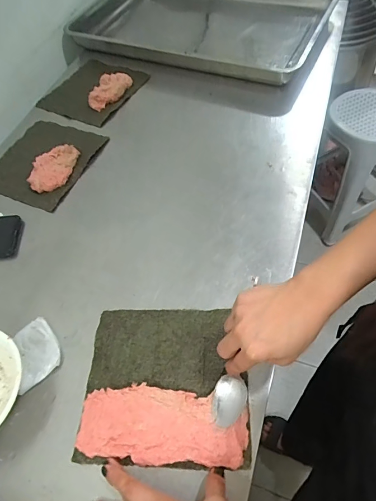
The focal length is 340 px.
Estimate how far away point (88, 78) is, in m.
0.744
